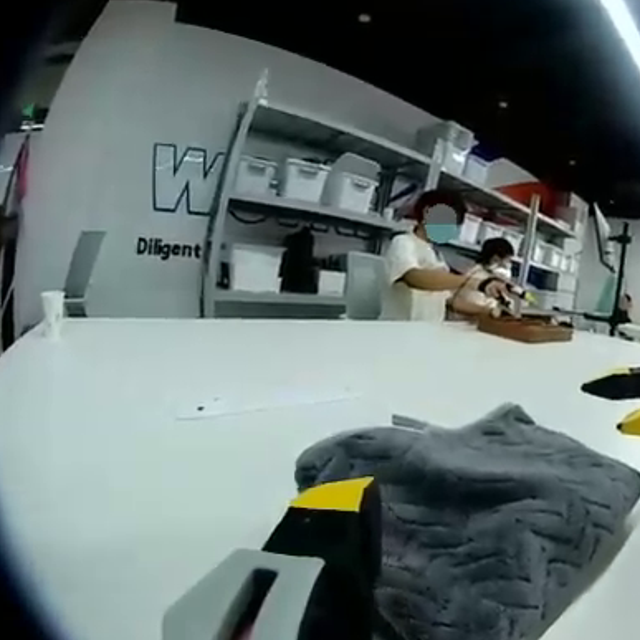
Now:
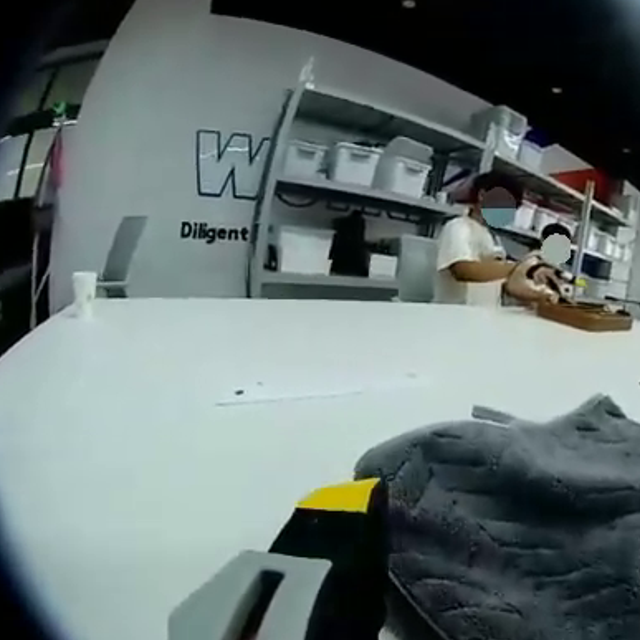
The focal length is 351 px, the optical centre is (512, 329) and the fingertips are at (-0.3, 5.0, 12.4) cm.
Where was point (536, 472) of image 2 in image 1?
[435, 465]
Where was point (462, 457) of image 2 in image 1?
[375, 454]
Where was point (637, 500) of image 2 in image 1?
[525, 490]
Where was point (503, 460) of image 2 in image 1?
[407, 456]
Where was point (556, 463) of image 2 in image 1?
[454, 459]
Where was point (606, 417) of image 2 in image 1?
[514, 423]
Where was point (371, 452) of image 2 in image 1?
[307, 451]
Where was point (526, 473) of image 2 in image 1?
[427, 467]
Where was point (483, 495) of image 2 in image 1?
[392, 484]
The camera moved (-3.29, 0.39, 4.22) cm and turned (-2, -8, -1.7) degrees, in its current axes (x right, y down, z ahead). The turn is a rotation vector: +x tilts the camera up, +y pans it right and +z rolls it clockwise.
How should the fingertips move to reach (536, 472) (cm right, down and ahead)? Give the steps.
Same point in image 1: (435, 465)
Lens distortion: too large to triangulate
Depth by eye ≈ 16.7 cm
Right of the camera ≈ 1.2 cm
Down from the camera ≈ 7.2 cm
Offset = (right, down, depth) - fingertips = (1.2, 7.2, 16.7) - (-0.3, 5.0, 12.4) = (1.5, 2.2, 4.3) cm
Would the fingertips close on that exact spot? no
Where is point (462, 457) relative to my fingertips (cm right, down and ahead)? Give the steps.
Same point in image 1: (375, 454)
Lens distortion: too large to triangulate
Depth by eye ≈ 16.7 cm
Right of the camera ≈ -2.5 cm
Down from the camera ≈ 6.4 cm
Offset = (right, down, depth) - fingertips = (-2.5, 6.4, 16.7) - (-0.3, 5.0, 12.4) = (-2.2, 1.4, 4.3) cm
Would the fingertips close on that exact spot? no
